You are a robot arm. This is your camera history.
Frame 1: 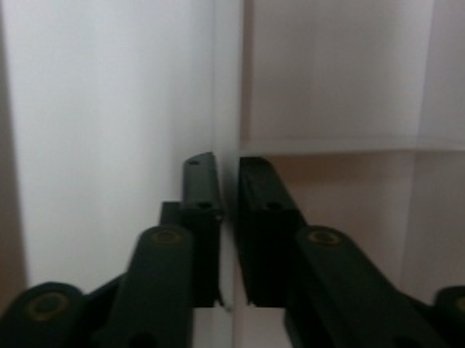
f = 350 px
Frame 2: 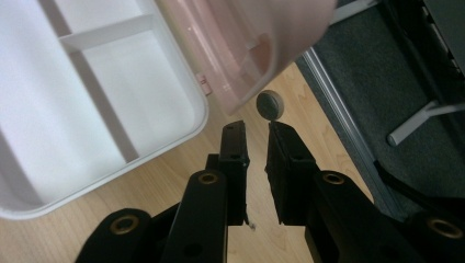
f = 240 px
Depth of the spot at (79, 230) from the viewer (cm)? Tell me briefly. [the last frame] It's 26.4 cm away.
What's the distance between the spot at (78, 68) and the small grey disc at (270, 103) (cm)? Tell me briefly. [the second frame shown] I'd say 27.0 cm.
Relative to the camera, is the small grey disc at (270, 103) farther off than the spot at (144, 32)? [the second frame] yep
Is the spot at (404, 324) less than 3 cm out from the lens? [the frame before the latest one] nope
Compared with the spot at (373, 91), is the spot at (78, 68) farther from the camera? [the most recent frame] nope
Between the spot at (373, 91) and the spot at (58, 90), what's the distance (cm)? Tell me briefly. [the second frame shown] Approximately 146.5 cm.
